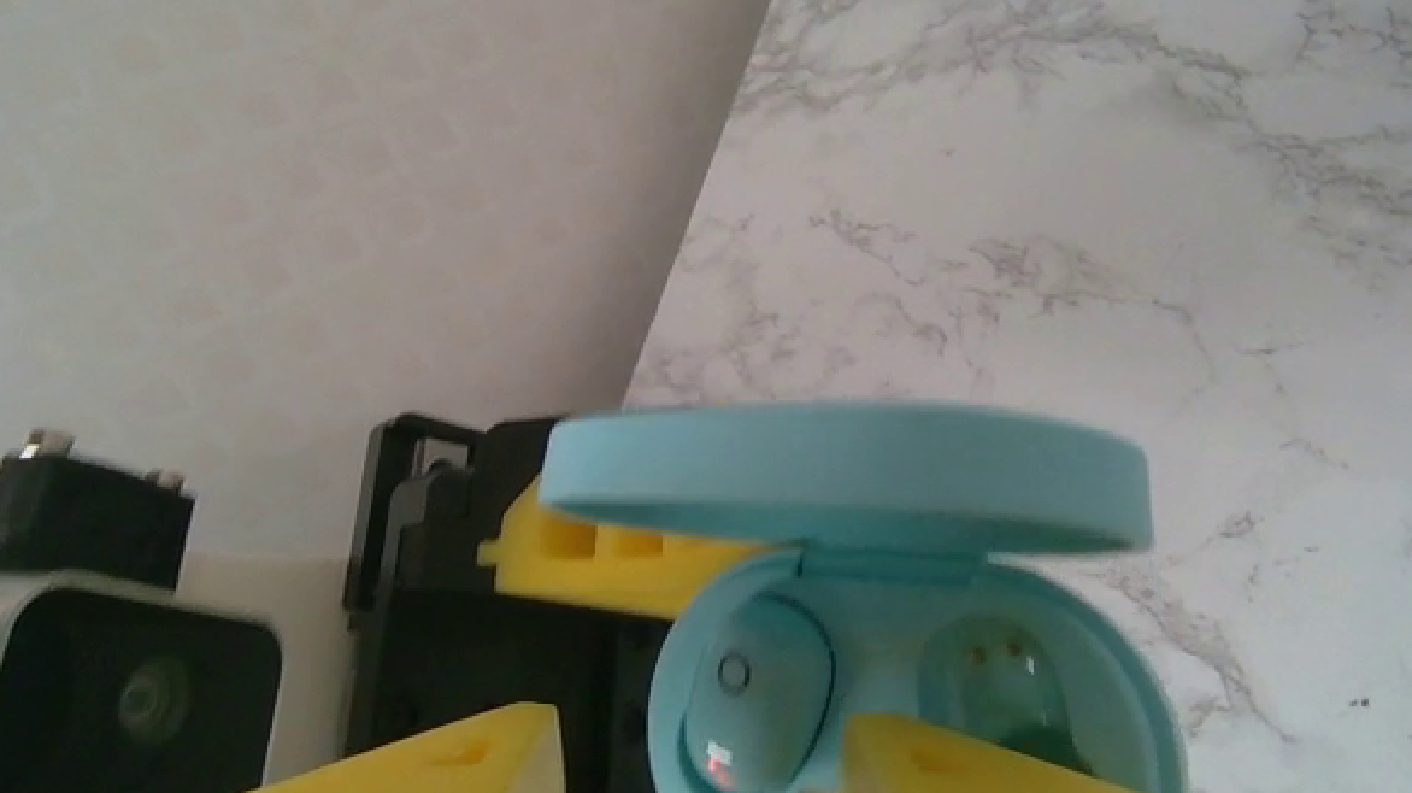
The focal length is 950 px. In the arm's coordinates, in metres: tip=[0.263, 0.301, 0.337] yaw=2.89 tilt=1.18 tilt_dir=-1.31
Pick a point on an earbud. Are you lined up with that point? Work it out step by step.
Earbud: at (757, 705)
Spot straight below the gripper: (793, 759)
Offset right in the picture ~ -0.004 m
Offset up in the picture ~ 0.006 m
Picture right, in the arm's axes = (cos(yaw), sin(yaw)) = (cos(2.89), sin(2.89)) = (-0.969, 0.249)
Picture up, in the arm's axes = (-sin(yaw), cos(yaw)) = (-0.249, -0.969)
Move = offset right * picture right + offset up * picture up = -0.004 * (-0.969, 0.249) + 0.006 * (-0.249, -0.969) = (0.002, -0.007) m
Goal = tip + move = (0.263, 0.301) + (0.002, -0.007) = (0.265, 0.294) m
Distance to move = sqrt(0.002**2 + (-0.007)**2) = 0.007 m
Lined up (within 0.02 m)? 0.007 < 0.02, so yes
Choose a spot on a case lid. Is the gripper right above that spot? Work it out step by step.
Case lid: at (902, 478)
Spot straight below the gripper: (793, 759)
Offset right in the picture ~ 0.035 m
Offset up in the picture ~ 0.015 m
Picture right, in the arm's axes = (cos(yaw), sin(yaw)) = (cos(2.89), sin(2.89)) = (-0.969, 0.249)
Picture up, in the arm's axes = (-sin(yaw), cos(yaw)) = (-0.249, -0.969)
Move = offset right * picture right + offset up * picture up = 0.035 * (-0.969, 0.249) + 0.015 * (-0.249, -0.969) = (-0.038, -0.006) m
Goal = tip + move = (0.263, 0.301) + (-0.038, -0.006) = (0.225, 0.295) m
Distance to move = sqrt((-0.038)**2 + (-0.006)**2) = 0.038 m
Lined up (within 0.02 m)? 0.038 >= 0.02, so no
